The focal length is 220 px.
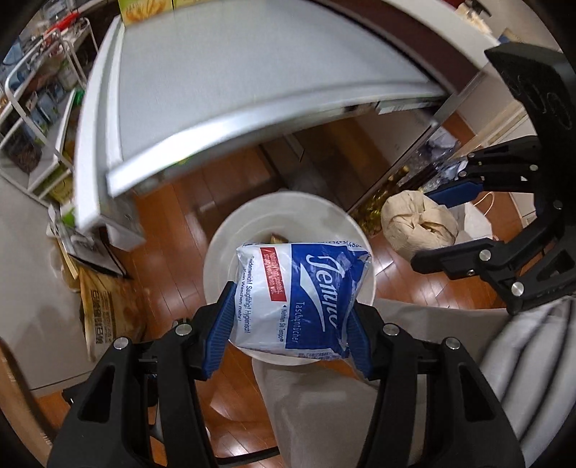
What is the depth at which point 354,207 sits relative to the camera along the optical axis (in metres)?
0.52

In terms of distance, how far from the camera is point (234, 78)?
0.472 ft

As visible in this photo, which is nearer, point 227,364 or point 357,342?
point 357,342

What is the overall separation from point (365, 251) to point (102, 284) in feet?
2.36

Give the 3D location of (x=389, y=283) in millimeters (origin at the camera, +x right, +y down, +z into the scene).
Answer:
(455, 213, 876)

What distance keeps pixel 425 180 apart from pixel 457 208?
0.755 ft

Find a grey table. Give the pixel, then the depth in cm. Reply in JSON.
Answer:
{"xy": [223, 94], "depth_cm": 13.7}

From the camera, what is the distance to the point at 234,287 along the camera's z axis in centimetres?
10.1

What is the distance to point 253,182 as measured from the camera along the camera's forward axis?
0.92 meters

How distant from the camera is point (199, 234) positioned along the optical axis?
2.703ft

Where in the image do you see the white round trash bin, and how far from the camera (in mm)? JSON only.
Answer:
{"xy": [230, 230], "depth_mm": 353}

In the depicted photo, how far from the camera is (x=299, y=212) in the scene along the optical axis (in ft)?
1.33

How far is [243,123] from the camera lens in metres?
0.12

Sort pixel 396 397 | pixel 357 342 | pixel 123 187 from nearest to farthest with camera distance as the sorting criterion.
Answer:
pixel 396 397 → pixel 357 342 → pixel 123 187

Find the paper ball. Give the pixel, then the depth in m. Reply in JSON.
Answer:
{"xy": [418, 223], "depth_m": 0.115}

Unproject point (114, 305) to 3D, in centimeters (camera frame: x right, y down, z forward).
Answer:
(-52.7, 21.7, 50.4)

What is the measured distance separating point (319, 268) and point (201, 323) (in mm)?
57

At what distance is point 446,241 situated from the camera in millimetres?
111

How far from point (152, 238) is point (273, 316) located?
2.877ft

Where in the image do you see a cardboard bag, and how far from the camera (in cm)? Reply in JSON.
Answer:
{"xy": [108, 310], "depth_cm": 47.1}

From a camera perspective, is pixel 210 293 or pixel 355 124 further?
pixel 355 124
